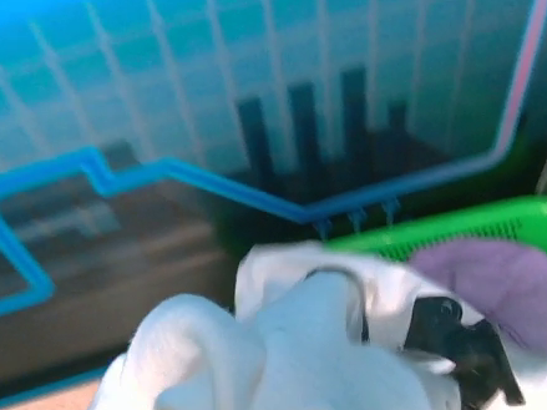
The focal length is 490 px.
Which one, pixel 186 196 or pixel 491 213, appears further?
pixel 491 213

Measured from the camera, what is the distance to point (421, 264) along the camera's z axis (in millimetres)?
515

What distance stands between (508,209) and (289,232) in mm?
224

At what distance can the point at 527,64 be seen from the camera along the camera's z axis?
43.6cm

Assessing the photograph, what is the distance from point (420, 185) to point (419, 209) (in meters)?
0.037

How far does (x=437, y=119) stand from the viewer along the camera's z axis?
452mm

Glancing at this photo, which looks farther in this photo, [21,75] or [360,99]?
[360,99]

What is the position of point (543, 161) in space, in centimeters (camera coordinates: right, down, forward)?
(27.7, -4.4, 53.1)

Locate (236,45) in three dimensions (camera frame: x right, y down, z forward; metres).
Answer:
(-0.027, -0.113, 0.352)

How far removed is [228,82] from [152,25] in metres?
0.070

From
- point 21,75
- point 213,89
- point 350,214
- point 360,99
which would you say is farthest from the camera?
point 350,214

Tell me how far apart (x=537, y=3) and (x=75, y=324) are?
0.512 metres

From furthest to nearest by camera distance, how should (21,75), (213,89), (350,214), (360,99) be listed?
(350,214) → (360,99) → (213,89) → (21,75)

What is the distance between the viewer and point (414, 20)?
37.9cm

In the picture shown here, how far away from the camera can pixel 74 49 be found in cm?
32.0

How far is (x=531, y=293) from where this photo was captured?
0.480 m

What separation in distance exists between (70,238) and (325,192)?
0.795 ft

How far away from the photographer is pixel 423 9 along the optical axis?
1.229 ft

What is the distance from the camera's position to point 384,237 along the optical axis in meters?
0.516

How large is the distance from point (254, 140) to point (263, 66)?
0.065 metres

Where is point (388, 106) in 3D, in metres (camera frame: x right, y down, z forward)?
(0.095, -0.082, 0.427)

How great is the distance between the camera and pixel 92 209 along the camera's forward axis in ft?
1.353

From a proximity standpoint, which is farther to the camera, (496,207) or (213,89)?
(496,207)
